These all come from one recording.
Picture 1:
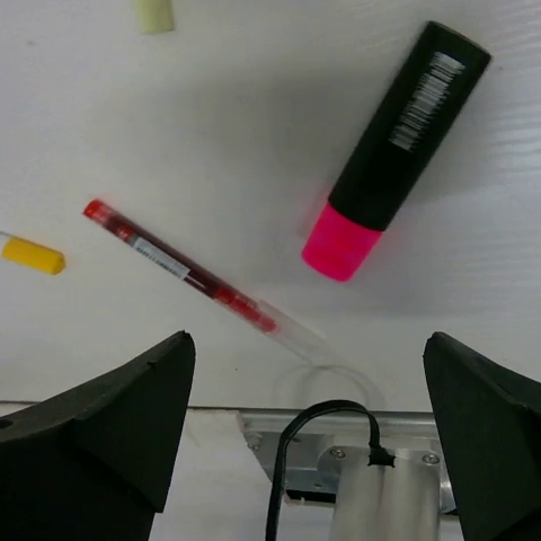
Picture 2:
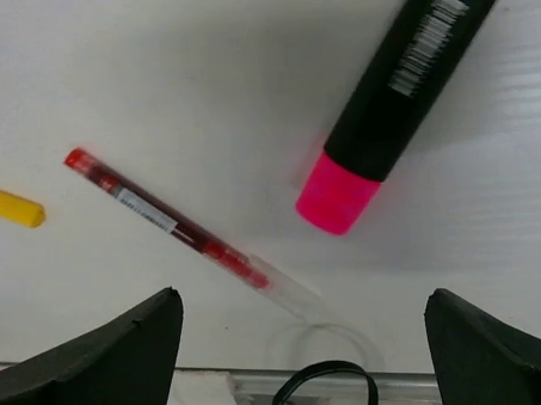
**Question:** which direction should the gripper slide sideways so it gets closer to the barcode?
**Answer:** Right.

